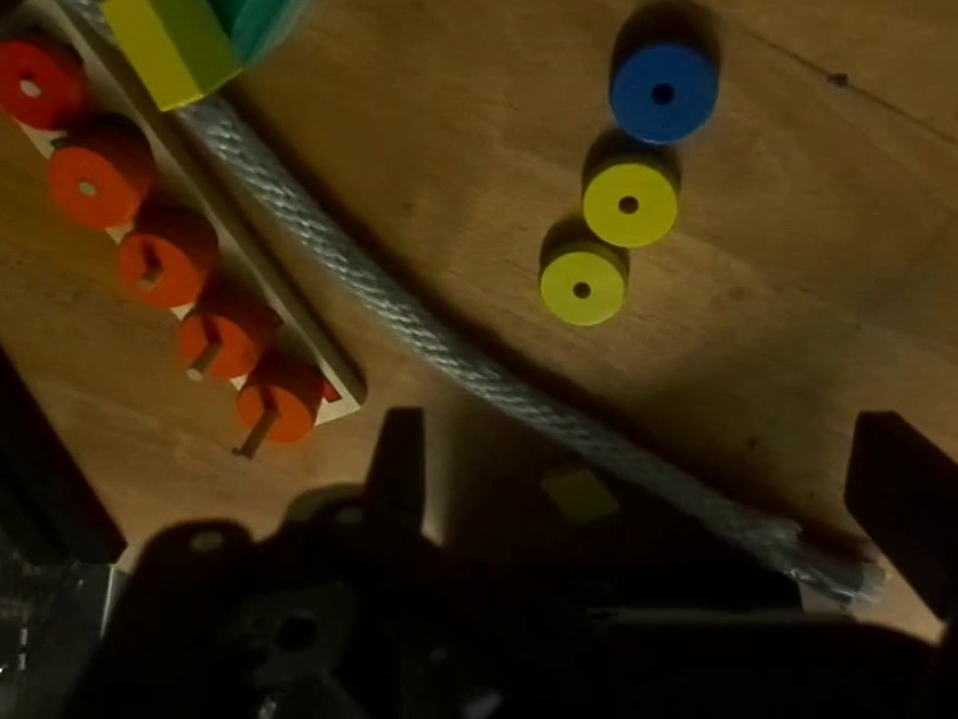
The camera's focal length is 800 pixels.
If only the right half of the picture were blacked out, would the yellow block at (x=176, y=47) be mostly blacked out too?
no
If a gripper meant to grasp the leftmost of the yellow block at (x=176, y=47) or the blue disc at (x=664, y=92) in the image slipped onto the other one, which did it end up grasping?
the blue disc
